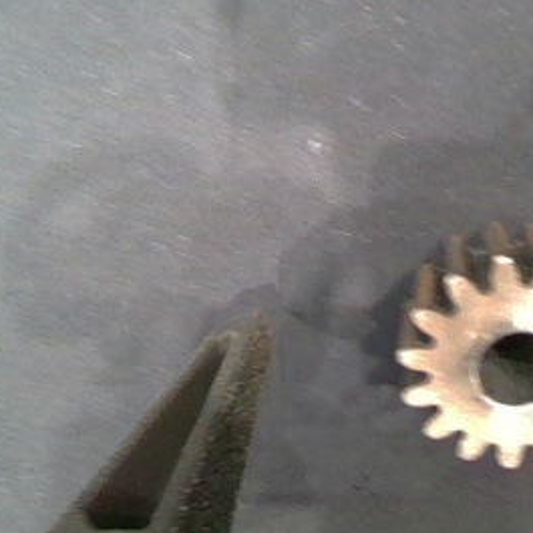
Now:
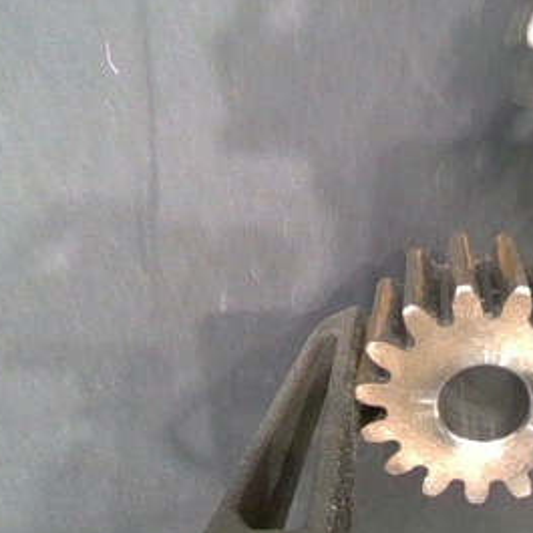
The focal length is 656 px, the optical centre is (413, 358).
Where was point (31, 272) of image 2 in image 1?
[87, 111]
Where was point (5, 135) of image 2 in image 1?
out of view
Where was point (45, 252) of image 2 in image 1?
[104, 84]
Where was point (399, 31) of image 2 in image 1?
out of view
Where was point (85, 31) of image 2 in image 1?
out of view
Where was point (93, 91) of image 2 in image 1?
out of view
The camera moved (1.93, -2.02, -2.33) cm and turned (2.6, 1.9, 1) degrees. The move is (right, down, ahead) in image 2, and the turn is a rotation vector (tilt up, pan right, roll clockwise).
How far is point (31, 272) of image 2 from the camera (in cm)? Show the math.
Same point in image 1: (87, 111)
Lens distortion: small
With the camera's turn undone = (87, 111) rotated by (-2.6, -1.9, -1) degrees = (61, 146)
Parallax in y = 146 − 272 = -126 px
Pixels from centre = 146 − 358 = -212 px
Depth = (focal length × move down − pixels from centre × move ahead) / parallax = (656 × (-2.02) − (-212) × (-2.33)) / (-126) = (-1325.12 − 493.96) / (-126) = -1819.08 / (-126) = 14.4 cm
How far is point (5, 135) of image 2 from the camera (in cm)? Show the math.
Same point in image 1: out of view, so can't triangulate
Depth by eye ≈ 13.1 cm
